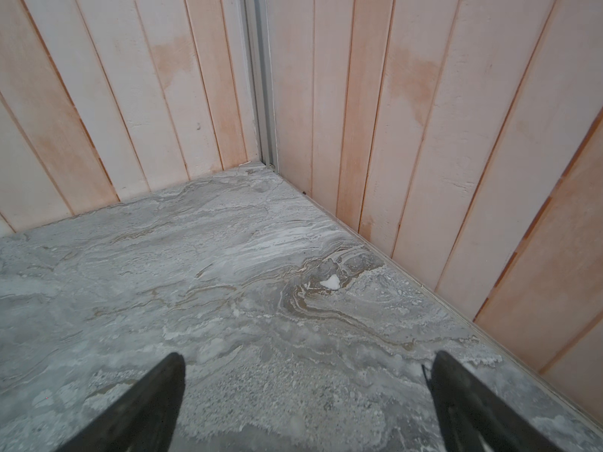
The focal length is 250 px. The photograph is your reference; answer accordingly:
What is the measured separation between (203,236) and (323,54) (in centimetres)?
28.4

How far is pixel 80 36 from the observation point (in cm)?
33.7

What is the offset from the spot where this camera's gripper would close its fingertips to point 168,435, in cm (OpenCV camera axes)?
(-4.3, 1.4, -1.3)

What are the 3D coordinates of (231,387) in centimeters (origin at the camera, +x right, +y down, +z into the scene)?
(-5.5, 11.9, 20.2)

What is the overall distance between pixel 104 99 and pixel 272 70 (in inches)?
10.43

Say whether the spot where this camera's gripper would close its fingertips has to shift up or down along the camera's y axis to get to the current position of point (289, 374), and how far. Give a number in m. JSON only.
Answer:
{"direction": "down", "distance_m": 0.064}

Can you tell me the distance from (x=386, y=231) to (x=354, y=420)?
0.230m

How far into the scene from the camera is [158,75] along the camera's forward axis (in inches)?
15.76

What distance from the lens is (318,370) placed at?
20.9cm

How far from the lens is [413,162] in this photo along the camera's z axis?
0.287 m

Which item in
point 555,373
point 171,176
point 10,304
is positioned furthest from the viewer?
point 171,176

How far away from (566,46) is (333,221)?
0.256 m

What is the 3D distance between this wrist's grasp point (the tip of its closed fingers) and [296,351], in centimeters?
13.7

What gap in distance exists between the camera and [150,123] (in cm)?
42.2

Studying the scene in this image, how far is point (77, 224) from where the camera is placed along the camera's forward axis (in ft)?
1.209

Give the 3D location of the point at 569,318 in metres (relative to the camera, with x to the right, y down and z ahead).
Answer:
(0.227, 0.073, 0.212)

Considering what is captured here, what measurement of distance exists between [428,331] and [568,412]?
0.098 meters

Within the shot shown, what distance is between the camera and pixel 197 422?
18.6 cm

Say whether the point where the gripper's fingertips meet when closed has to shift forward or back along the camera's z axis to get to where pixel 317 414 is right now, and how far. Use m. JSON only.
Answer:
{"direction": "forward", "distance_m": 0.092}

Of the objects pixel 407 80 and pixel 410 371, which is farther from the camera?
pixel 407 80

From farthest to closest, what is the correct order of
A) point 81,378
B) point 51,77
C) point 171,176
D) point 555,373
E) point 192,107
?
1. point 171,176
2. point 192,107
3. point 51,77
4. point 555,373
5. point 81,378

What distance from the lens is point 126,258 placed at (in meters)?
0.312

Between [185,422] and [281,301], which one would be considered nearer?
[185,422]

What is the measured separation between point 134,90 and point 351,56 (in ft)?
1.084

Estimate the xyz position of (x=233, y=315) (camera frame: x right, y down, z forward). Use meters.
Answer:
(-0.066, 0.082, 0.249)

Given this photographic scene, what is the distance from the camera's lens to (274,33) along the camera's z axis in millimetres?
407
